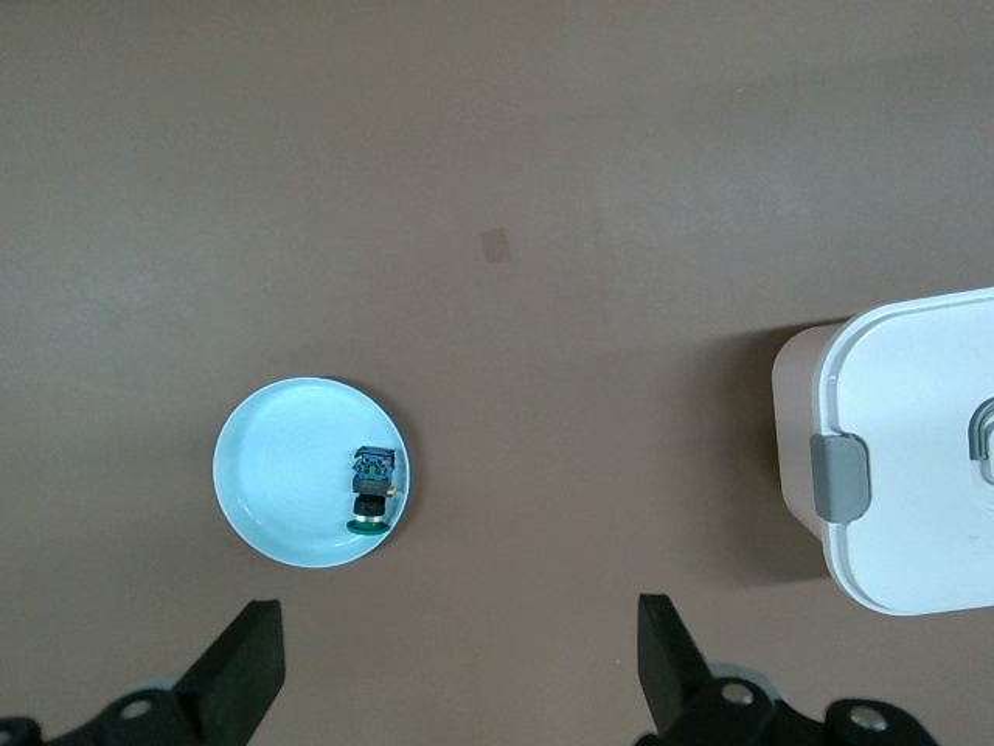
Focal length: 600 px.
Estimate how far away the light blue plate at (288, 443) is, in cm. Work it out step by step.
True span ≈ 18.2 cm
Edges: (311, 378), (311, 566)
Span in the image = 566 - 378 = 188 px
Distance from the camera = focal length · true span / span in the image = 600 · 18.2 / 188 = 58.1 cm
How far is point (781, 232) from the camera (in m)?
0.555
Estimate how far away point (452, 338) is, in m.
0.567
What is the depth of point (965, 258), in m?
0.558
